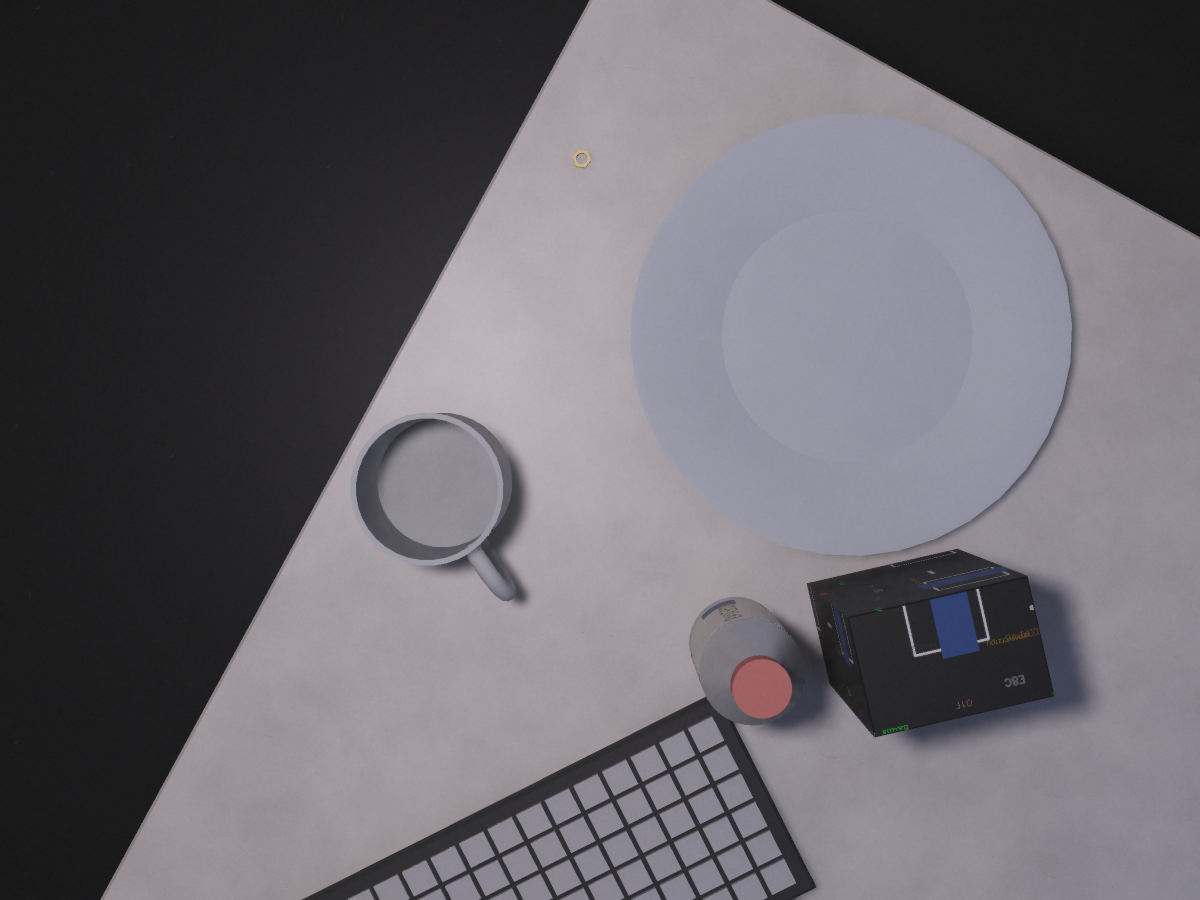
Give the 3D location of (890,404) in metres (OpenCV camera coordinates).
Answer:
(0.173, -0.027, 0.949)

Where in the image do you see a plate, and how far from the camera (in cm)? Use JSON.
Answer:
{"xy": [851, 334], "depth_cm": 94.8}

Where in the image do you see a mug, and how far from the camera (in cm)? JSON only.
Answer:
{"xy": [435, 493], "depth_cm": 95.1}

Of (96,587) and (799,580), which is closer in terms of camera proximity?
(799,580)

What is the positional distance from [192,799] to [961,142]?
607 mm

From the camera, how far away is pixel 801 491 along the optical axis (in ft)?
3.10

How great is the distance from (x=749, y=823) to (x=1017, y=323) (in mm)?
336

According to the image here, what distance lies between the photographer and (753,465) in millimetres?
944

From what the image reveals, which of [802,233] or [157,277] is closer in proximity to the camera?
[802,233]

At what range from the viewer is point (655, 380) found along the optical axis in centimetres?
93.7

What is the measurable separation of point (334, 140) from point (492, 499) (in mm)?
767

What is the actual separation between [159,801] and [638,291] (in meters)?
0.42

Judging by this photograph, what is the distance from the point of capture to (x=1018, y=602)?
0.80 meters

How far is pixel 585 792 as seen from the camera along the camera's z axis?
94.2 centimetres

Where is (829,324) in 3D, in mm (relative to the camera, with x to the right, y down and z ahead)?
(137, -75, 948)

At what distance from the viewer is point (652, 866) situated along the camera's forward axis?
943 mm

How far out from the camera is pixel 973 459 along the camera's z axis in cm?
94.1

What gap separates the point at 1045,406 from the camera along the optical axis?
36.85 inches
